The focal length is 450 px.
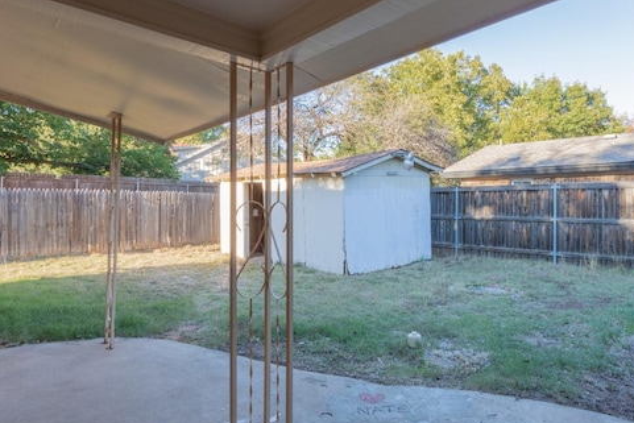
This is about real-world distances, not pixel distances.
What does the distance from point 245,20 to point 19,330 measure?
168 inches

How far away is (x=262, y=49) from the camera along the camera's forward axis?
204 centimetres

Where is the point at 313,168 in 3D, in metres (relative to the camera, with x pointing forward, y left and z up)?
(8.97, 0.06, 0.84)

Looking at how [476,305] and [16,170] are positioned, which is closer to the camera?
[476,305]

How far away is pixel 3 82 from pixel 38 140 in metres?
10.2

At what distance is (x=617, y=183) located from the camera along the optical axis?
7899mm

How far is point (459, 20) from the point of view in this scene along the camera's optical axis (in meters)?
1.57

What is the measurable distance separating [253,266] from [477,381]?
20.7 feet

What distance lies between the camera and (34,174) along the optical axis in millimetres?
11066

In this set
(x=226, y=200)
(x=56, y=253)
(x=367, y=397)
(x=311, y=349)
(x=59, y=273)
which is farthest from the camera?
(x=226, y=200)

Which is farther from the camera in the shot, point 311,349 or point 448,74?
point 448,74

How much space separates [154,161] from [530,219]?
37.0ft

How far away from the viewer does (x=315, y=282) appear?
7.35 metres

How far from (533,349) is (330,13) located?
3.39 metres

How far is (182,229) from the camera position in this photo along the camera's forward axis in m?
11.9

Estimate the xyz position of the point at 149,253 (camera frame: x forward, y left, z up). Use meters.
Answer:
(10.78, 3.82, -0.99)

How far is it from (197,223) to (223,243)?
41.2 inches

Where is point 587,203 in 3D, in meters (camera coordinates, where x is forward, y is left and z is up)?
(8.29, -5.18, 0.16)

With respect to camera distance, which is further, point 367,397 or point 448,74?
point 448,74

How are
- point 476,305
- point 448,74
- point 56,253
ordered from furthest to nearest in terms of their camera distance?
1. point 448,74
2. point 56,253
3. point 476,305

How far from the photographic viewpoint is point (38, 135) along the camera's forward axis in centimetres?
1229

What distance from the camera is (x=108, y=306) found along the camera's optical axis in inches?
163

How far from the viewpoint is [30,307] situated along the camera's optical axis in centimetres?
553
